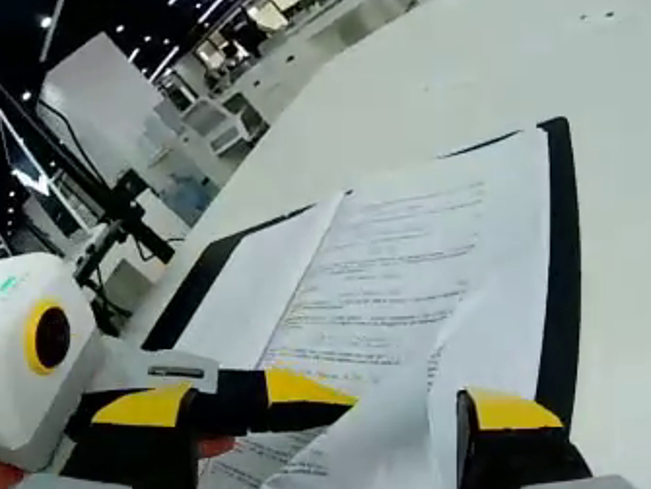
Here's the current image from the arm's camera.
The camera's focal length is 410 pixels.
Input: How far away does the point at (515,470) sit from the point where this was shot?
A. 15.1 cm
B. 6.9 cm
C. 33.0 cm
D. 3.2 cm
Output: B
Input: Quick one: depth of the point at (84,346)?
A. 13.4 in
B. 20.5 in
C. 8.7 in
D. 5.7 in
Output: D
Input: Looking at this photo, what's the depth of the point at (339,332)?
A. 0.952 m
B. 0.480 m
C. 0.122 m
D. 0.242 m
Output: D
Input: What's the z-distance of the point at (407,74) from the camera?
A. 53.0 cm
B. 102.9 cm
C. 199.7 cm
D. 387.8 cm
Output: A
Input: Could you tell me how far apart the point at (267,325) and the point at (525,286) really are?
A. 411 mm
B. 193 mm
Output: B
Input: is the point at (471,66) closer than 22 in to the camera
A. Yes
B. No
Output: A
